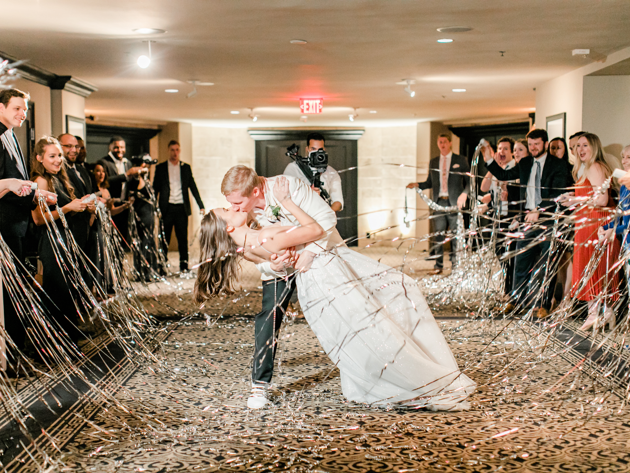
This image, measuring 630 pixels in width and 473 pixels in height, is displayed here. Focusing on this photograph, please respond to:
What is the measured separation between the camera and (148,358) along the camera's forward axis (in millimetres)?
3970

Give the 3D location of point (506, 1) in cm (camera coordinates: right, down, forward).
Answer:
(122, -150, 407)

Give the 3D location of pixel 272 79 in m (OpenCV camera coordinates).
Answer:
(-0.49, -1.83, 7.37)

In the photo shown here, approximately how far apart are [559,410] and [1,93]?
346cm

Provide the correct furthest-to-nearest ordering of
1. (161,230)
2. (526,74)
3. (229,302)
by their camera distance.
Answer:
(161,230) > (526,74) > (229,302)

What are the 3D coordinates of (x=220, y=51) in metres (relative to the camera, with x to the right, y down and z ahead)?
(-0.85, -1.67, 5.71)

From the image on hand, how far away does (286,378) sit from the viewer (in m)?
3.55

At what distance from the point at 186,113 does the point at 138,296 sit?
5511mm

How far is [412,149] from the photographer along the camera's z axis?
13258 mm

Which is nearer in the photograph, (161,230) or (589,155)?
(589,155)

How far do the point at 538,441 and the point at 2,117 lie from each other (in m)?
3.27

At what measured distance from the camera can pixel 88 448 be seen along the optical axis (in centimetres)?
253

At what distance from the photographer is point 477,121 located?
12.0m

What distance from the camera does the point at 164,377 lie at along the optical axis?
11.8 feet

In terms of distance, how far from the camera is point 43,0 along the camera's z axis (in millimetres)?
4053

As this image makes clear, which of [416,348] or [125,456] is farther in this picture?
[416,348]

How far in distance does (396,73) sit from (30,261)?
418cm

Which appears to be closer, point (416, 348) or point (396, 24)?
point (416, 348)

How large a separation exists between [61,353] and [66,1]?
2.24 meters

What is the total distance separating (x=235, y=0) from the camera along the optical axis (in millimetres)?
4009

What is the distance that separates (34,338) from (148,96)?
18.4 feet

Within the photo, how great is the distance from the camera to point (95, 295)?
573 cm

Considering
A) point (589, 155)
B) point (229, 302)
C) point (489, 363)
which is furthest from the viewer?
point (229, 302)
